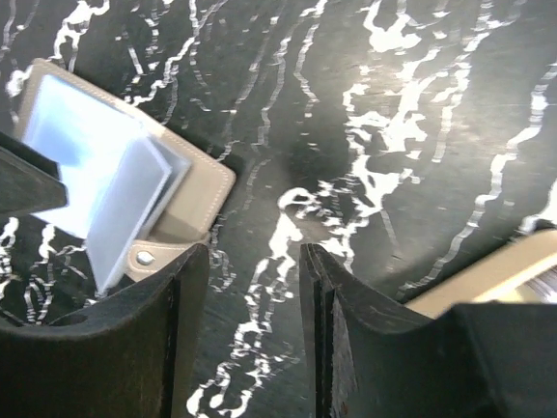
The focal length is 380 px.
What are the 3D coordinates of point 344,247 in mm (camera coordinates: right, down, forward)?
(42, 25, 246)

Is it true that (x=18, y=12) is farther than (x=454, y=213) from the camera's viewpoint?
Yes

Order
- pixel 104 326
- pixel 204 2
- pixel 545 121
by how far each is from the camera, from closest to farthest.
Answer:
1. pixel 104 326
2. pixel 545 121
3. pixel 204 2

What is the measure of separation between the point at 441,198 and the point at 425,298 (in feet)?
0.199

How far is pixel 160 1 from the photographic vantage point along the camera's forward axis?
23.3cm

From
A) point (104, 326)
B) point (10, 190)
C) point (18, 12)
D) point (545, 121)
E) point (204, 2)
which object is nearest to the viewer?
point (104, 326)

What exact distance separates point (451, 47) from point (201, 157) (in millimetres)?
158

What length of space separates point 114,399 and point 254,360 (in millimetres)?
230

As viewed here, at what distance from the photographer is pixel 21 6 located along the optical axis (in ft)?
0.826

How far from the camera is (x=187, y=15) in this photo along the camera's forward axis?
9.13 inches

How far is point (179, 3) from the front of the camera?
231 mm

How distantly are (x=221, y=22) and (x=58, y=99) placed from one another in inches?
4.59

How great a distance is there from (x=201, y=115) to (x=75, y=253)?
148 mm

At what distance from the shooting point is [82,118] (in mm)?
242

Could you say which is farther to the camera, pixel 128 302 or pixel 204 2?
pixel 204 2

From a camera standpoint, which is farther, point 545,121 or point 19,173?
point 545,121

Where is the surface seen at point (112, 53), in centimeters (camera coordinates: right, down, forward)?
(-11.0, -10.2, 24.7)

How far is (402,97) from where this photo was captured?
0.219 meters

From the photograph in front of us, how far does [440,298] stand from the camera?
0.216 m

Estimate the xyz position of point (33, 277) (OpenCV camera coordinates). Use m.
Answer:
(-0.198, 0.055, 0.302)

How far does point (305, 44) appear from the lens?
223mm

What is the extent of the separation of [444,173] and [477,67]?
6.0 centimetres

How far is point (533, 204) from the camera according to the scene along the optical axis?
0.716 feet
